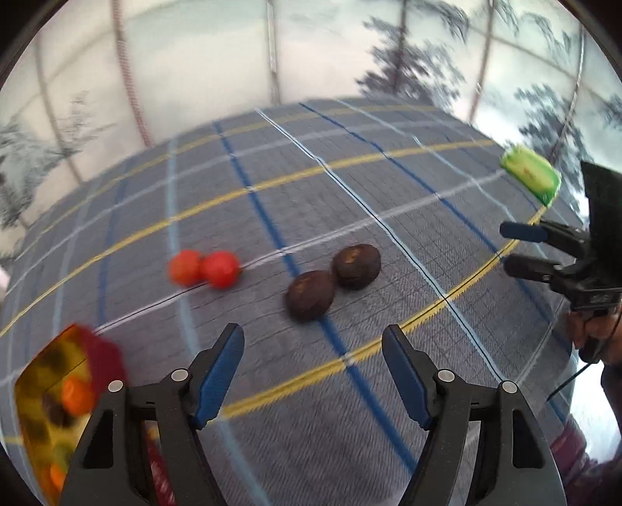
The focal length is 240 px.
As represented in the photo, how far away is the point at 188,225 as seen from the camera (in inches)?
9.62

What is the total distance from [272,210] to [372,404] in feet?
0.687

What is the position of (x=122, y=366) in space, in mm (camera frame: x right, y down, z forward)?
(-167, 90, 146)

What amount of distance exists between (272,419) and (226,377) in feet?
0.260

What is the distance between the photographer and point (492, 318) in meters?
0.173

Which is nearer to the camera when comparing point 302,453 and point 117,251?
point 302,453

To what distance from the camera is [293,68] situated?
2.149 feet

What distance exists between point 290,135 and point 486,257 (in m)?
0.356

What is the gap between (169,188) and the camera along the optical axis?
0.294 metres

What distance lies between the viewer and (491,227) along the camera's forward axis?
242 mm

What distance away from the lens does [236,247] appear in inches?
8.81

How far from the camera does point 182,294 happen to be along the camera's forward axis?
0.639 feet

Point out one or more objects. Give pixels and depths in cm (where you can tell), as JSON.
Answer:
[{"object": "plaid tablecloth", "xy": [350, 187], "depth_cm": 27.8}, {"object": "green box", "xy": [531, 179]}]

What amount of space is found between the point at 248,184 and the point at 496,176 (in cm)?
42.9

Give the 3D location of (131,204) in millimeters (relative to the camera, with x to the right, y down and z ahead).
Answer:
(-273, -89, 279)

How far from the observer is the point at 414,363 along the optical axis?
0.077 metres

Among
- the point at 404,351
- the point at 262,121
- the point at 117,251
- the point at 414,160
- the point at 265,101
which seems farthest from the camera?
the point at 265,101

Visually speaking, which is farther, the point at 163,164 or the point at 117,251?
the point at 163,164
